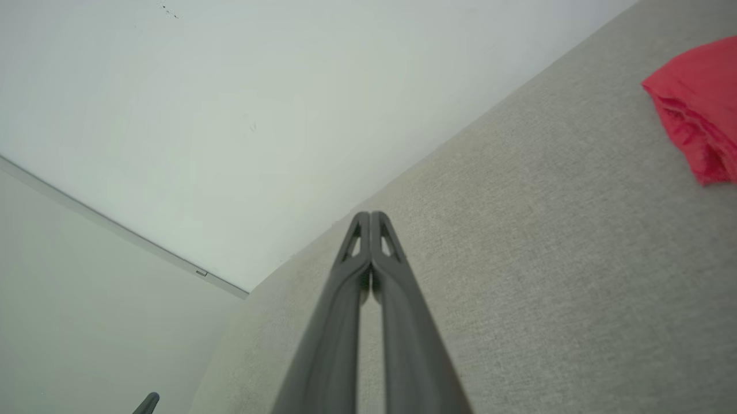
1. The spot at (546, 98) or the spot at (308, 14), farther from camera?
the spot at (308, 14)
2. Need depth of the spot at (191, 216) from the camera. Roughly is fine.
88cm
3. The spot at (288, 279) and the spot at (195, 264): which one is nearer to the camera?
the spot at (288, 279)
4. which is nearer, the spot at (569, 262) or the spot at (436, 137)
the spot at (569, 262)
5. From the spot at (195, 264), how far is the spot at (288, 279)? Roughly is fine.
67cm
